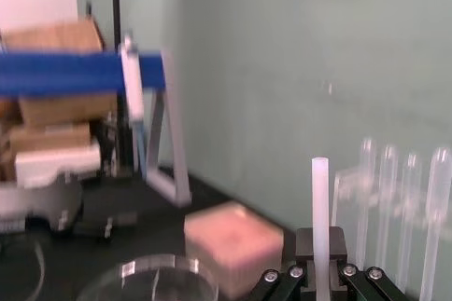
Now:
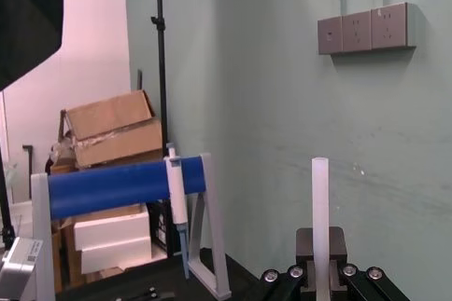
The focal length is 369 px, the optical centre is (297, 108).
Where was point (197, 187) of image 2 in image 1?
[156, 83]
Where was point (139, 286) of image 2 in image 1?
[91, 192]
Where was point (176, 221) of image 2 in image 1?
[131, 118]
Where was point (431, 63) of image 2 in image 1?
out of view
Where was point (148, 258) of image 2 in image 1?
hidden
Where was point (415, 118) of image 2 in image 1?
[388, 27]
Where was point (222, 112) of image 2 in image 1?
[182, 38]
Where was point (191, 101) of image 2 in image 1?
[148, 29]
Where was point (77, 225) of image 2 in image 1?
[18, 160]
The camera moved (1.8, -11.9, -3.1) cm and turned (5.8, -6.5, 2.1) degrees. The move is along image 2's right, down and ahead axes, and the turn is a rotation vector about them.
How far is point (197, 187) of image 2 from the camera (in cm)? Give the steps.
Match in image 1: (156, 83)
Lens distortion: small
Without the rotation = (156, 83) rotated by (-5.8, 6.5, -2.1) degrees = (202, 125)
Disparity in y = 125 − 187 = -62 px
Pixels from centre = 125 − 108 = 17 px
Depth = (focal length × move down − pixels from centre × move ahead) / disparity = (369 × (-11.9) − 17 × (-3.1)) / (-62) = (-4391.1 − (-52.7)) / (-62) = -4338.4 / (-62) = 70.0 cm
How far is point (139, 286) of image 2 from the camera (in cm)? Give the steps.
Match in image 1: (91, 192)
Lens distortion: small
Without the rotation = (91, 192) rotated by (-5.8, 6.5, -2.1) degrees = (142, 233)
Disparity in y = 233 − 286 = -53 px
Pixels from centre = 233 − 108 = 125 px
Depth = (focal length × move down − pixels from centre × move ahead) / disparity = (369 × (-11.9) − 125 × (-3.1)) / (-53) = (-4391.1 − (-387.5)) / (-53) = -4003.6 / (-53) = 75.5 cm
